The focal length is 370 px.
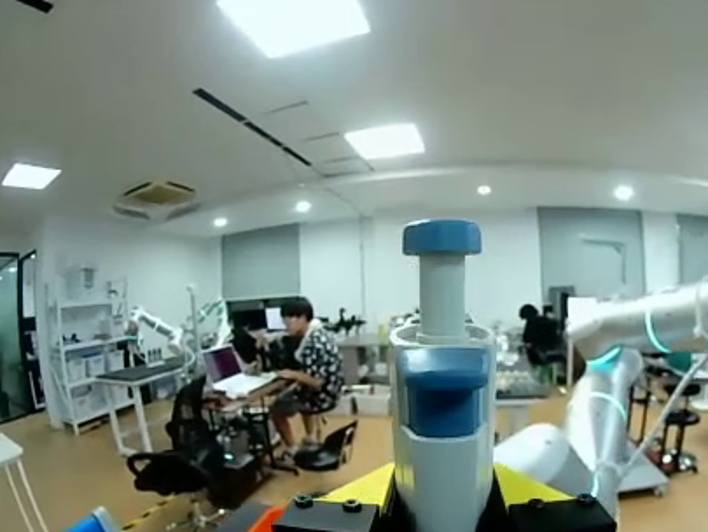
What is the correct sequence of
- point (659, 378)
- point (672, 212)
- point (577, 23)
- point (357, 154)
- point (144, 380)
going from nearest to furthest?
point (577, 23)
point (659, 378)
point (144, 380)
point (357, 154)
point (672, 212)

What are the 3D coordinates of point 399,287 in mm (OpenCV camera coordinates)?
(664, 321, 5405)

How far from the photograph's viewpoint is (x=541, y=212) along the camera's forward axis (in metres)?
4.973

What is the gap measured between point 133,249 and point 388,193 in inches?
146.97

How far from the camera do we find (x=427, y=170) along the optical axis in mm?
3831

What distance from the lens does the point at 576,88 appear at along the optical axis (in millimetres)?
2002

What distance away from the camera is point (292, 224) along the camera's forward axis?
20.213 feet

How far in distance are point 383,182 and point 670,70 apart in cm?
314.0

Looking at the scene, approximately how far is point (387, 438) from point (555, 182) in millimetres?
3365

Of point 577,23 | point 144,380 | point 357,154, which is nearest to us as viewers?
point 577,23

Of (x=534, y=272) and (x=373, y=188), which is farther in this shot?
(x=534, y=272)

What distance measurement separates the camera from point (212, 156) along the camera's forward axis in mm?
3228

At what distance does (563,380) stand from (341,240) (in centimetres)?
389.8

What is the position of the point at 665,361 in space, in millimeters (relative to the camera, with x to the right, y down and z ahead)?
(2186, 612, 1893)

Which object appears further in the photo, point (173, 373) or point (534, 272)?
point (534, 272)

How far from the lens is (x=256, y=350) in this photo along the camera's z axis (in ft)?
17.318

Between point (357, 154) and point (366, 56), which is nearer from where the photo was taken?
point (366, 56)

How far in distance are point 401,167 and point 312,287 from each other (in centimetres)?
273.9

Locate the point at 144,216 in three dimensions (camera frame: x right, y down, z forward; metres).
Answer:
(-2.809, -0.754, 4.345)

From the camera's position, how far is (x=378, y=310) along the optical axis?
17.983 feet

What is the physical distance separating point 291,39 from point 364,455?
115.31 inches

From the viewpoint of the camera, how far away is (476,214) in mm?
5223

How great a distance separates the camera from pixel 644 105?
6.353 feet
